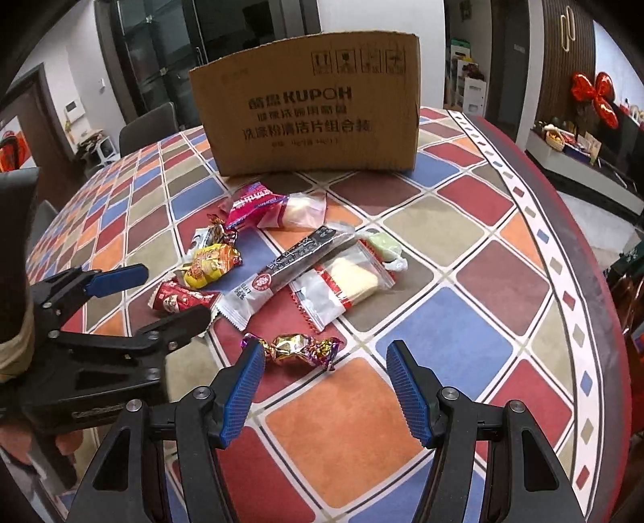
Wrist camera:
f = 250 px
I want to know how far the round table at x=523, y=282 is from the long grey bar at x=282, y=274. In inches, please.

~7.1 inches

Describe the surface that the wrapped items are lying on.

They are lying on a table with a multicoloured, diamond-patterned covering.

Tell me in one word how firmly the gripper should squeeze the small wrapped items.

Gently

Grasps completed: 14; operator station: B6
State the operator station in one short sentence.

The operator station is B6.

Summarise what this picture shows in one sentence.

Black gripper jaws with blue pads reach towards a pile of small wrapped snacks in front of a cardboard box indoors.

